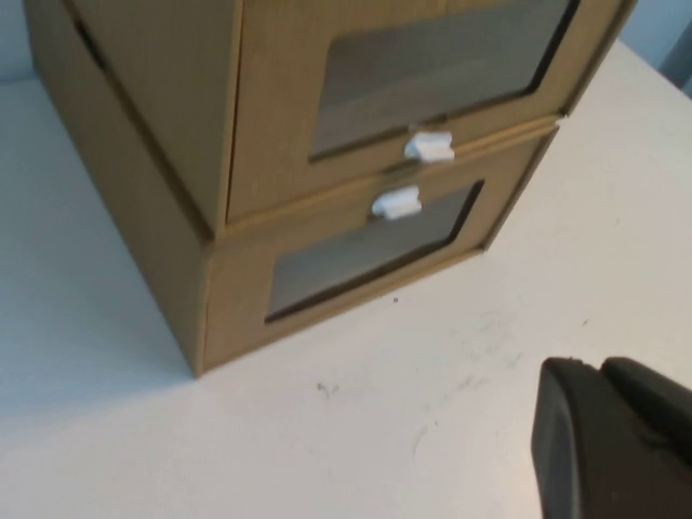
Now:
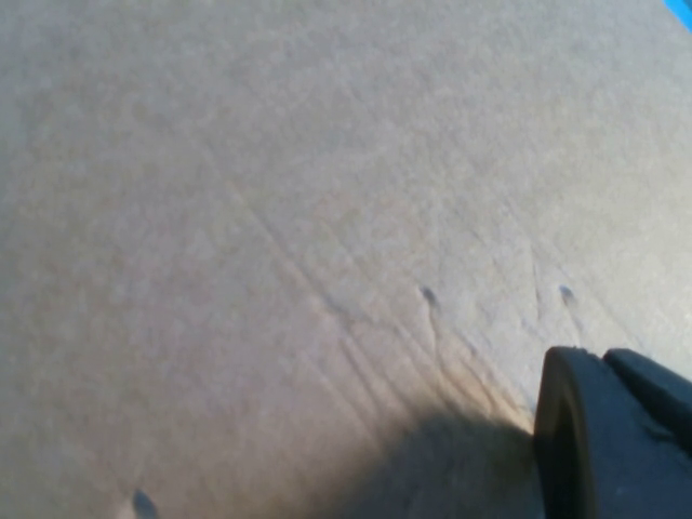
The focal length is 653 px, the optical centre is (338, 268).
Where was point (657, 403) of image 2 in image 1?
on the gripper
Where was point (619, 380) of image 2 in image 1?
on the gripper
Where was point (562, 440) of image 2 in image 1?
on the gripper
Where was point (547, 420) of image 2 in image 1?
on the gripper
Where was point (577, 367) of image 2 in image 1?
on the gripper
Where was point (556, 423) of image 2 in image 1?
on the gripper
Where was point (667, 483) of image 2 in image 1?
on the gripper
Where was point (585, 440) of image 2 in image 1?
on the gripper
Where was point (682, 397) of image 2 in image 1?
on the gripper
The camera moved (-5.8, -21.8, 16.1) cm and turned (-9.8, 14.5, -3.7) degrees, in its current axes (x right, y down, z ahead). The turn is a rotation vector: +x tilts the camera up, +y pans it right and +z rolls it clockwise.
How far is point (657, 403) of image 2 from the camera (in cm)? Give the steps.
In image 1: it moves with the camera, so can't triangulate
Depth ≈ 9.5 cm
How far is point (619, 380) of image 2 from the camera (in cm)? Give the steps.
In image 1: it moves with the camera, so can't triangulate
Depth ≈ 10.3 cm
